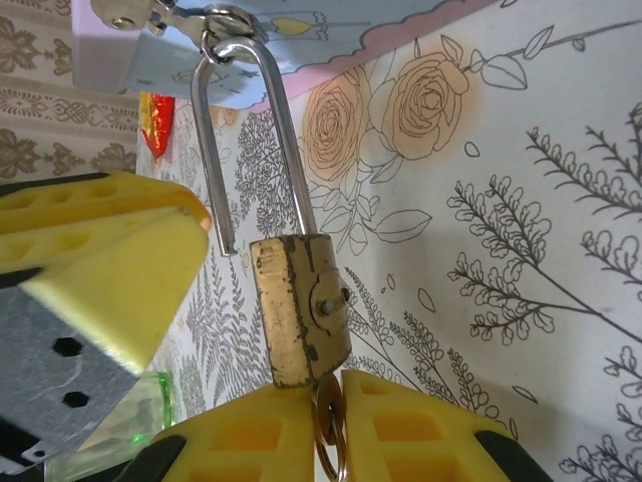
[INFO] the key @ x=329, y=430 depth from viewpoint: 8 centimeters
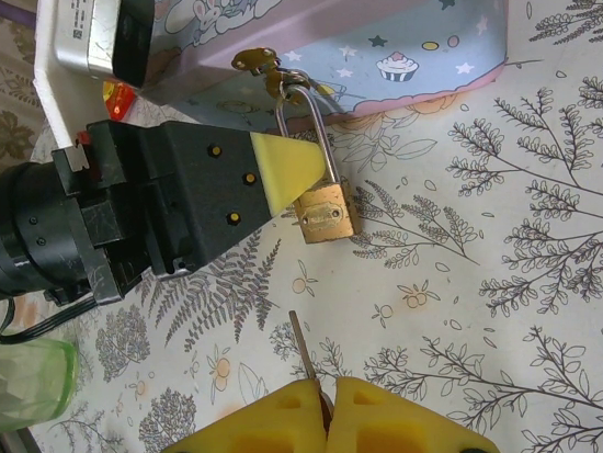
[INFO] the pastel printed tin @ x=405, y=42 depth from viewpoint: 16 centimeters
